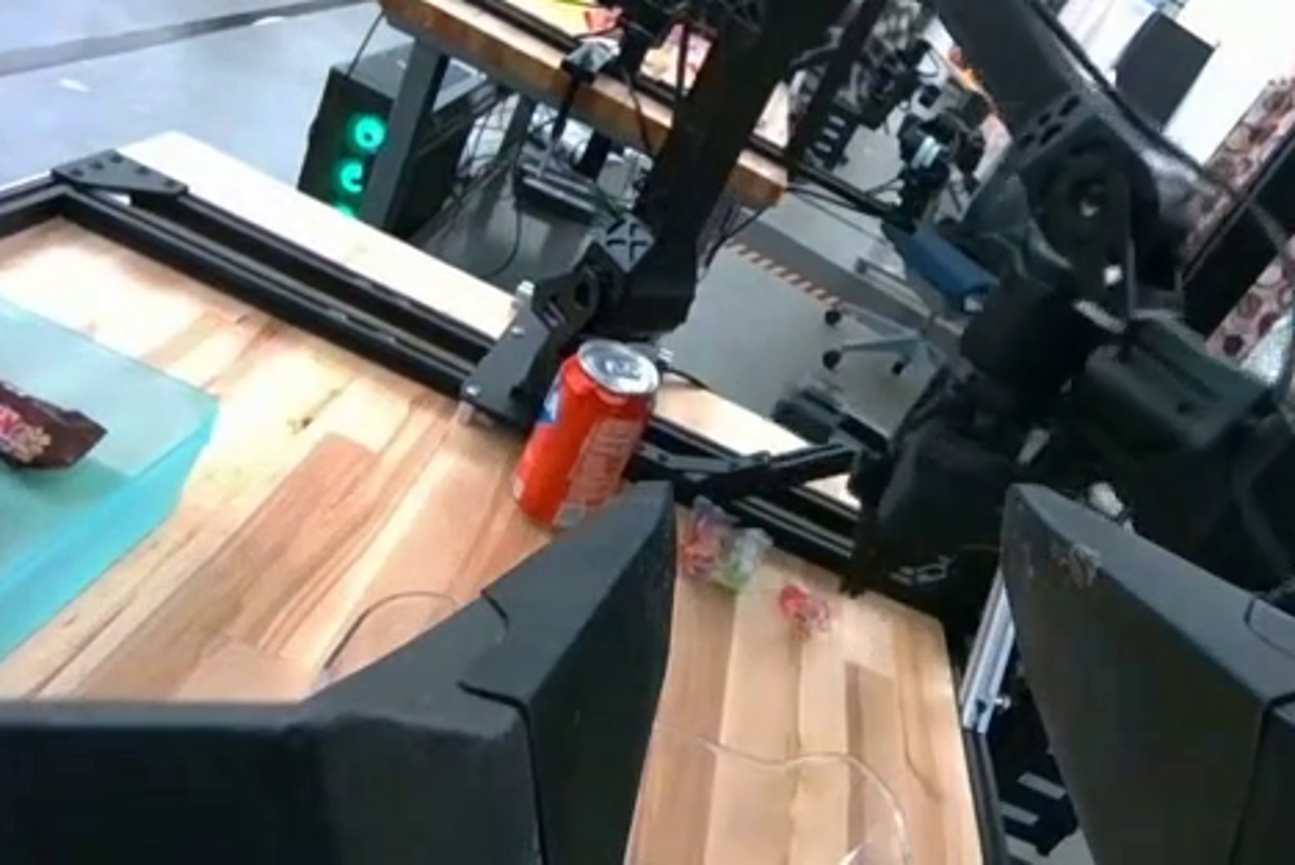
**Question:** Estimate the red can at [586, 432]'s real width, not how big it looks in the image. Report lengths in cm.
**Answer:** 6.3

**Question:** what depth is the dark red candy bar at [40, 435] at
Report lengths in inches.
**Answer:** 17.6

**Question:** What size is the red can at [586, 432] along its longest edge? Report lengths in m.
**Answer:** 0.130

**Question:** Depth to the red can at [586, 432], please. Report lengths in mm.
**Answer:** 571

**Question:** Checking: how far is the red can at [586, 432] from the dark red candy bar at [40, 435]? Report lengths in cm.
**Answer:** 28.2

